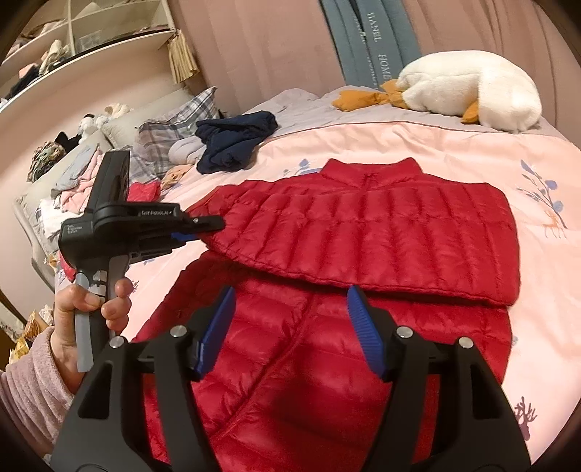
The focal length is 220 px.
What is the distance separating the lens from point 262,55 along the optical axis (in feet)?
3.568

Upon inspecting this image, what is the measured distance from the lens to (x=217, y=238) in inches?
10.88

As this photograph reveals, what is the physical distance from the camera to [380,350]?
2.69 inches

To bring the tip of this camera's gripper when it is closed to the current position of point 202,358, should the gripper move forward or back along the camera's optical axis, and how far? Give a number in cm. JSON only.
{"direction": "back", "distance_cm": 6.6}

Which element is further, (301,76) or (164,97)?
(164,97)

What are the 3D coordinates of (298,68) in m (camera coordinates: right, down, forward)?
(0.044, -0.981, 1.086)

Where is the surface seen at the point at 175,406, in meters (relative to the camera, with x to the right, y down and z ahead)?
(-0.030, 0.046, 0.039)

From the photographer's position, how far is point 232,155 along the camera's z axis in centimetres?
64.7

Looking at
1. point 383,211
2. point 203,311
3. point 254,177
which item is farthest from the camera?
point 254,177

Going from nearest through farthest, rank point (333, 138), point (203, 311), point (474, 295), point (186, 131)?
point (203, 311) < point (474, 295) < point (333, 138) < point (186, 131)

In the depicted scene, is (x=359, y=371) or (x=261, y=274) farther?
(x=261, y=274)

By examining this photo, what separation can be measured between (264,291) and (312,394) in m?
0.130

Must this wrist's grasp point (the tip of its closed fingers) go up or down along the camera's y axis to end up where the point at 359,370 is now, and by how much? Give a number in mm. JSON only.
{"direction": "down", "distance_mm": 74}

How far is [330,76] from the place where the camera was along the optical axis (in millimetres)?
1051

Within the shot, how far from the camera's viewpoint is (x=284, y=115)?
0.954 metres

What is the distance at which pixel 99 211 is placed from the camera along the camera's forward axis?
0.407 ft

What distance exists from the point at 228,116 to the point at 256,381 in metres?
1.701

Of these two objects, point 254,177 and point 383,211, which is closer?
point 383,211

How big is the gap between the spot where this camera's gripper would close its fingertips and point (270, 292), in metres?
0.118

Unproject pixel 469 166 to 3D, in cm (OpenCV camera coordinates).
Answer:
(37.6, -13.5, 34.3)

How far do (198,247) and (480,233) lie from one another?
44.9 cm

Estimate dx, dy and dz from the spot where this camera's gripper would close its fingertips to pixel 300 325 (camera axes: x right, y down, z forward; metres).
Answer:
(0.008, 0.054, 0.072)

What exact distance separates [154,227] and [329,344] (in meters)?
0.182

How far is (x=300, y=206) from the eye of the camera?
0.962 feet

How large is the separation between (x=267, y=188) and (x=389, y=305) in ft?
0.940

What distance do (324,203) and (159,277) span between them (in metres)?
0.334

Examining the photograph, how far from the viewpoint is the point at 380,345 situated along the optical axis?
2.75 inches
